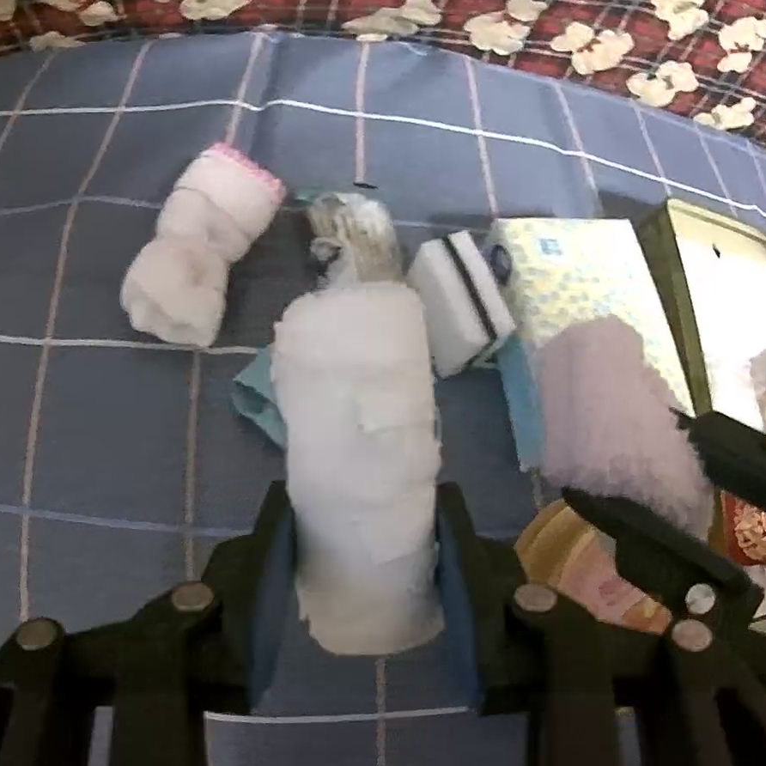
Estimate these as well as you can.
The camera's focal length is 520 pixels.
Which way should the tray at (749, 312) slide to reach the nearer side edge of the photo, right or left?
1: right
2: left

1

Would you be wrong to say the tray at (749, 312) is in neither the centre nor the left of the picture?
1: yes
2: no

2

